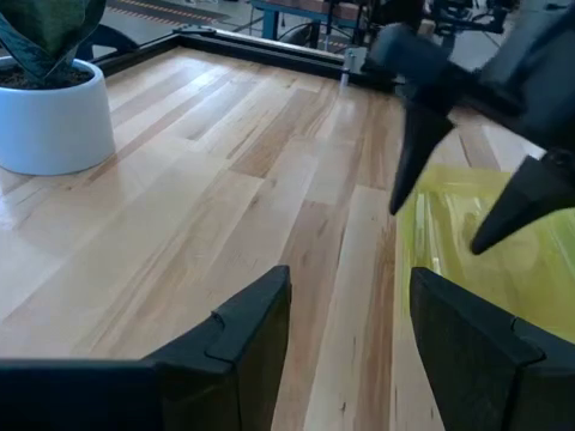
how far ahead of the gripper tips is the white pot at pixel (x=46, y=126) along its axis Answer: Approximately 0.215 meters.
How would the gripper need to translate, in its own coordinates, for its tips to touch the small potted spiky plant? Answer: 0.231 meters to the left, 0.048 meters up and 0.214 meters forward in the hand's frame.
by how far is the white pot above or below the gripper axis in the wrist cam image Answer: Roughly 0.020 meters up.
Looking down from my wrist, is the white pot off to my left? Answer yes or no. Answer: Yes
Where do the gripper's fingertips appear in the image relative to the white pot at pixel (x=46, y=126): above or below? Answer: The gripper's fingertips appear below the white pot at pixel (x=46, y=126) in the image.
